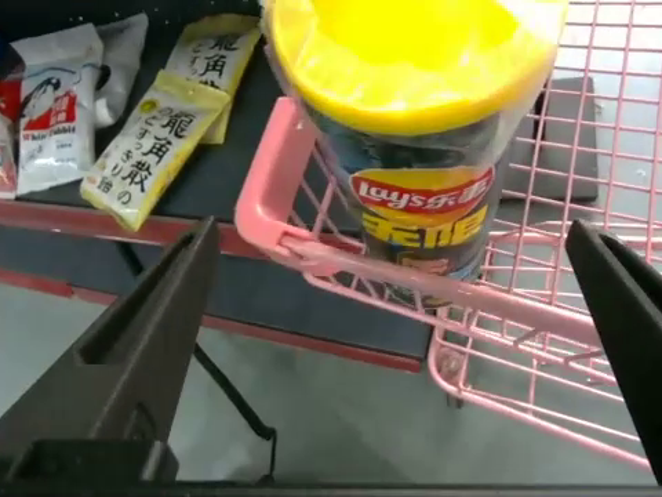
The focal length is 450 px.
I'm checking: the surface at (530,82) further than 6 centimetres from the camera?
yep
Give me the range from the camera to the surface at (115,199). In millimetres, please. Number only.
533
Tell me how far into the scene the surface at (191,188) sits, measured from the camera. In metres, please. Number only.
0.527
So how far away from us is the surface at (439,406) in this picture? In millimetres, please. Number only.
815
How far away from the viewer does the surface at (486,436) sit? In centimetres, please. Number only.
77.2
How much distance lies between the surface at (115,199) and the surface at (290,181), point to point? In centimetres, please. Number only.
38.4
